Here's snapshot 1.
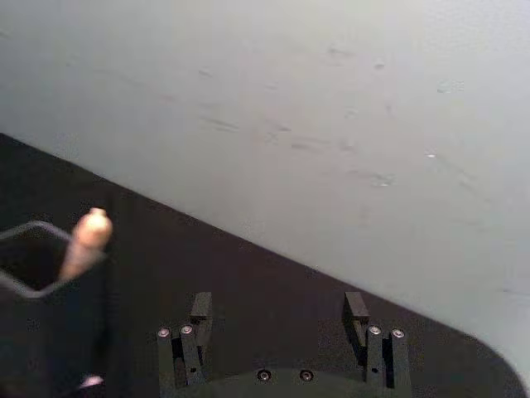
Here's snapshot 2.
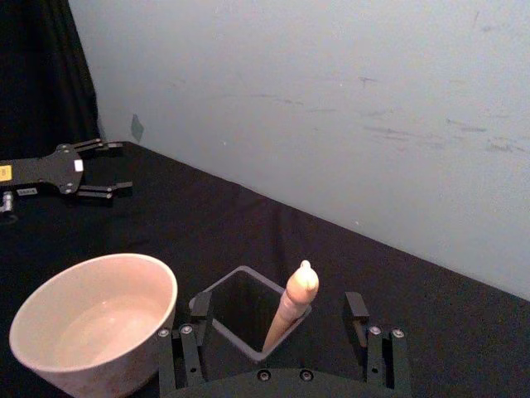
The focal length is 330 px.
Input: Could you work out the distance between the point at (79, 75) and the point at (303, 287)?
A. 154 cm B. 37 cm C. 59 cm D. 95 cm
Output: D
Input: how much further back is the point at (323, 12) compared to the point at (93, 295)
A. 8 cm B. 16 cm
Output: A
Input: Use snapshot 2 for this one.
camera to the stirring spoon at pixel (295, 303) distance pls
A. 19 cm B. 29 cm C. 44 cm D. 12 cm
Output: A
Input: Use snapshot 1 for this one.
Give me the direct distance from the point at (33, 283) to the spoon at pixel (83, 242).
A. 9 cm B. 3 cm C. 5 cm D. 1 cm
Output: A
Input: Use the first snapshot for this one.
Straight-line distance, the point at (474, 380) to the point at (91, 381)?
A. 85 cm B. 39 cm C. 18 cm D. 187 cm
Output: B
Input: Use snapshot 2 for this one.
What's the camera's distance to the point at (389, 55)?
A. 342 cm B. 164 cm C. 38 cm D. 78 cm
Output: C
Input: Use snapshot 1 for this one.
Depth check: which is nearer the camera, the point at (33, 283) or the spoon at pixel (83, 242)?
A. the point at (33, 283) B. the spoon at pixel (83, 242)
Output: B
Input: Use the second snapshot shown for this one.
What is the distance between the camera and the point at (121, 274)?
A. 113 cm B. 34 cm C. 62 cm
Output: B
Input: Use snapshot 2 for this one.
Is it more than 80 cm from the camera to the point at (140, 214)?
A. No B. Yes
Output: A
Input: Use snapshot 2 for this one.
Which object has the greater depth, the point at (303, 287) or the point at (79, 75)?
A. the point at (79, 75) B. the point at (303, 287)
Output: A
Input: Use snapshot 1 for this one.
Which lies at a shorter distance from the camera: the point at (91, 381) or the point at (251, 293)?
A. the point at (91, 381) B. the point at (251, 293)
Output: A
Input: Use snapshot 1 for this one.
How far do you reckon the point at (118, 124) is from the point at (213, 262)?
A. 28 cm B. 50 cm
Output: A
